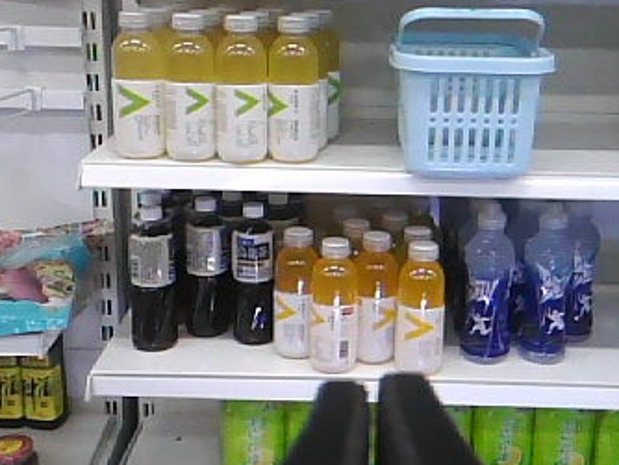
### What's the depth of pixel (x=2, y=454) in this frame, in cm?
About 134.3 cm.

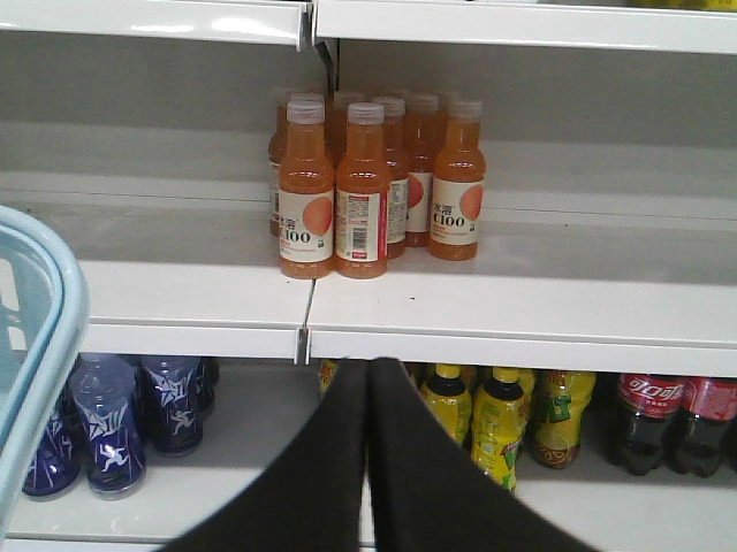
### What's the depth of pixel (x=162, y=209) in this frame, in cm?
About 85.9 cm.

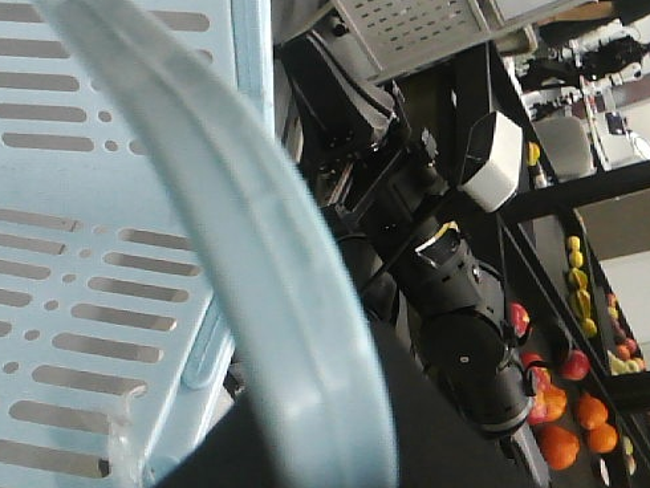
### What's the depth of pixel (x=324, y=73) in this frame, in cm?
About 37.8 cm.

